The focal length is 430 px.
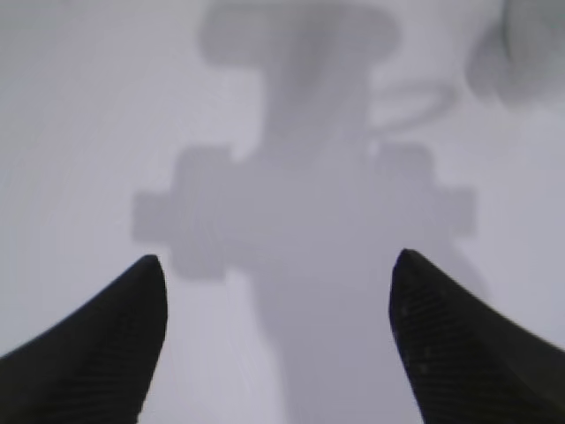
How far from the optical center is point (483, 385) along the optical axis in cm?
7.2

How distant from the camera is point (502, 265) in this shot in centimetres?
14.5

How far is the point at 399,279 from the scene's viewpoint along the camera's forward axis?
112 millimetres

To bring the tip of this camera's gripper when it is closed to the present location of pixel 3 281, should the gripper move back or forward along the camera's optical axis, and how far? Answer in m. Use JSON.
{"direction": "forward", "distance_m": 0.035}

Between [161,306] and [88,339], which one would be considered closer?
[88,339]

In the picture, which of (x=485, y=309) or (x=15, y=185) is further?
(x=15, y=185)

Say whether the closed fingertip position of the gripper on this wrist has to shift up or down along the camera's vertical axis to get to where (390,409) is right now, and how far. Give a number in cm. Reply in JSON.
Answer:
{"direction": "down", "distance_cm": 4.2}

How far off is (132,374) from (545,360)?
81mm

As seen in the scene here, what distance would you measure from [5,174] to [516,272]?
187mm

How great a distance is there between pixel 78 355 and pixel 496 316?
7.7 cm

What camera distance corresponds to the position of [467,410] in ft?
0.26

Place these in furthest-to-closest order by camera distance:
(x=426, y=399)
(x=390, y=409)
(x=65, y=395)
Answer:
(x=390, y=409) > (x=426, y=399) > (x=65, y=395)

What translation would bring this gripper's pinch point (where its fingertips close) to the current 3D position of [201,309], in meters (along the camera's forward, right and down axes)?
(0.027, -0.027, 0.013)

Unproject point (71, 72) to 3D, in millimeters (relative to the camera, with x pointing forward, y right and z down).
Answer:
(174, -85, -49)

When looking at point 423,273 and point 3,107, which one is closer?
point 423,273

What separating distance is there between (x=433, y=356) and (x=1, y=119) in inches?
6.95

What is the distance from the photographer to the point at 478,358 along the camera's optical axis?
0.243ft

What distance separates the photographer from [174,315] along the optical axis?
150mm

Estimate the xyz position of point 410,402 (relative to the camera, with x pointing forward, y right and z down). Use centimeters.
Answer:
(14.0, 4.0, 6.6)

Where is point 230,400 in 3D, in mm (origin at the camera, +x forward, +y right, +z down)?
(141, -17, 66)

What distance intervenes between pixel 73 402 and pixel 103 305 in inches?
0.91

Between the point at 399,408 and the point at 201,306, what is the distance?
7.1 centimetres

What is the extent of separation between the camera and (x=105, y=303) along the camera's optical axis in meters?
0.09

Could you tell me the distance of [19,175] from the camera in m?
0.17

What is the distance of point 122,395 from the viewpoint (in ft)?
0.30

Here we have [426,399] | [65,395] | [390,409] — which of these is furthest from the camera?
[390,409]

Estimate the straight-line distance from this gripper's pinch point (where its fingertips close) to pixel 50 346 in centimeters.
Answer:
6.0
